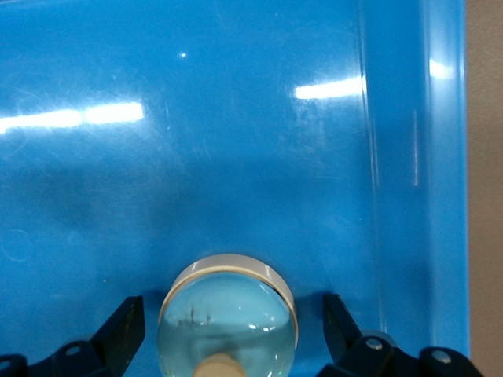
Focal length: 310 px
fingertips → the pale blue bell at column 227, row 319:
4.8 cm.
